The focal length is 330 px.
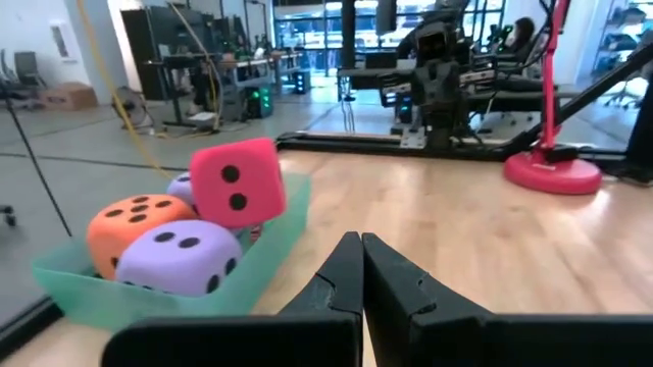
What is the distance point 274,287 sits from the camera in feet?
1.13

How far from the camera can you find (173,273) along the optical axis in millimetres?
247

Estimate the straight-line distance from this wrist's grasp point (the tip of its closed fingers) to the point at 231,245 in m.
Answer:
0.21

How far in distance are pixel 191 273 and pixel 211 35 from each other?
4868mm

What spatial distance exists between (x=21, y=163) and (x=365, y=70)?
12.625 ft

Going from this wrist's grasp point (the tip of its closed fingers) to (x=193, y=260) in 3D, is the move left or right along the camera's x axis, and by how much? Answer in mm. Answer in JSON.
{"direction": "left", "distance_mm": 116}

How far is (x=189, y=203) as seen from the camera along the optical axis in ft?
1.20

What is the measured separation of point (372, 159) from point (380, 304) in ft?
2.12

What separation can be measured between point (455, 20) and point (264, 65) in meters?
4.94

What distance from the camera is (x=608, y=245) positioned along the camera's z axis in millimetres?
401

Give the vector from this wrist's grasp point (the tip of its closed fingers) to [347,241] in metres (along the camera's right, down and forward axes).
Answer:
(-0.005, -0.003, -0.010)

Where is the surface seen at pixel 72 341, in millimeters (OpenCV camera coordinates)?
(-223, 134, 284)

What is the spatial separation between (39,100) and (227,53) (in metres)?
3.49

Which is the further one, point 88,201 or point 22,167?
point 22,167

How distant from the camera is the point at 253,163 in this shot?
30.4cm

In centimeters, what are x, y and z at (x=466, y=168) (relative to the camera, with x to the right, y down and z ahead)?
(27.2, -3.6, 65.0)

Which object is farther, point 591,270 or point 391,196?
point 391,196

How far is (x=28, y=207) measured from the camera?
237.6 centimetres

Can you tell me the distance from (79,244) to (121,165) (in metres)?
3.34

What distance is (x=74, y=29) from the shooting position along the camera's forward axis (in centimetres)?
521.1

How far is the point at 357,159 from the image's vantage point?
71.7 cm

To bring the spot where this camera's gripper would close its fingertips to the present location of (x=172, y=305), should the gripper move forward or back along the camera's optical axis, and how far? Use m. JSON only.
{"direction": "forward", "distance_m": 0.132}

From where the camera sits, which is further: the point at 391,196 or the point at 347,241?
the point at 391,196

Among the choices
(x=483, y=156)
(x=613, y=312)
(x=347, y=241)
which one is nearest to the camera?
(x=347, y=241)

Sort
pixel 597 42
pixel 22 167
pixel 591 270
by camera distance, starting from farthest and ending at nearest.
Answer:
pixel 597 42 > pixel 22 167 > pixel 591 270

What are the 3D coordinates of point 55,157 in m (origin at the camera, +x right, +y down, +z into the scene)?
(-2.858, -0.307, 3.407)

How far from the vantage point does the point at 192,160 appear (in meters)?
0.31
